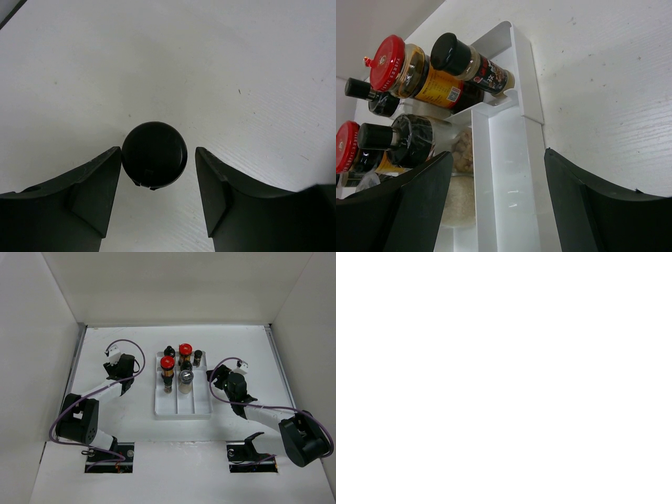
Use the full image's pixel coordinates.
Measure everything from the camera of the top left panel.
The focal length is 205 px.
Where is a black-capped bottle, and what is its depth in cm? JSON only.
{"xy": [154, 155], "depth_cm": 12.3}
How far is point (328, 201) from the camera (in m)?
0.033
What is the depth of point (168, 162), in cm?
12.3
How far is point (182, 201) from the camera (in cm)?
22.0
